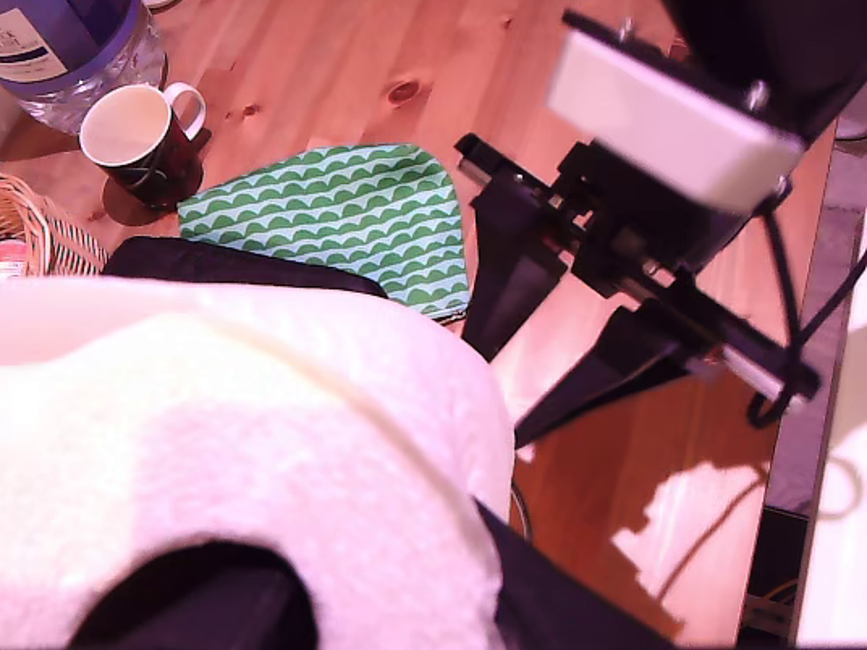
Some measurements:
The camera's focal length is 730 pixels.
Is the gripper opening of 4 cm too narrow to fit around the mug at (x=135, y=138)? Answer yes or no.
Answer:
yes
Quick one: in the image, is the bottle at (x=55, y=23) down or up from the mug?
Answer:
up
